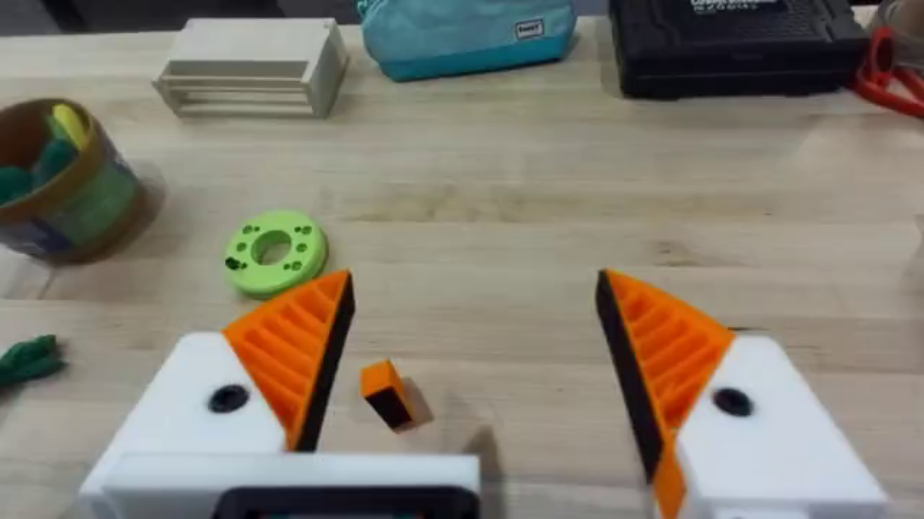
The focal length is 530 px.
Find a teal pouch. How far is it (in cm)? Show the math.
Pixel: (435, 38)
Edge pixels: (365, 40), (569, 40)
Span in pixels = 569 - 365 = 204 px
Physical span ~ 22.9 cm
Depth = focal length * physical span / span in pixels = 530 * 22.9 / 204 = 59.5 cm
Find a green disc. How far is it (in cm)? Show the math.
Pixel: (277, 245)
Edge pixels: (227, 273), (320, 230)
Span in pixels = sqrt((320 - 227)**2 + (273 - 230)**2) = 102 px
Physical span ~ 8.9 cm
Depth = focal length * physical span / span in pixels = 530 * 8.9 / 102 = 46.2 cm
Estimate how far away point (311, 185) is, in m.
0.544
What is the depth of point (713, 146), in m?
0.525
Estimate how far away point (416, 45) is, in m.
0.588
